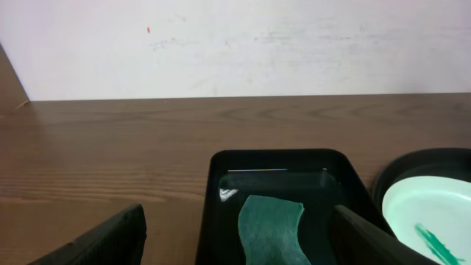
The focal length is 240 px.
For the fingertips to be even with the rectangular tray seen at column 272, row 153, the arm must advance 8.8in.
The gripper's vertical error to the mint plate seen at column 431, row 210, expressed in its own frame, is 5.4in down.
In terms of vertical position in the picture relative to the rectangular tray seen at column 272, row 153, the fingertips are further down.
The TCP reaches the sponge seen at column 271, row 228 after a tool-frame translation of 1.4in to the right, 4.9in down and 4.2in forward.
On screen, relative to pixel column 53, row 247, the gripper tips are higher.
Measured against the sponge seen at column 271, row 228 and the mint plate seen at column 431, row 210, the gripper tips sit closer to the sponge.
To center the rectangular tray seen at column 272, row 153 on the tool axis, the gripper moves 2.0in to the right and 4.1in down.
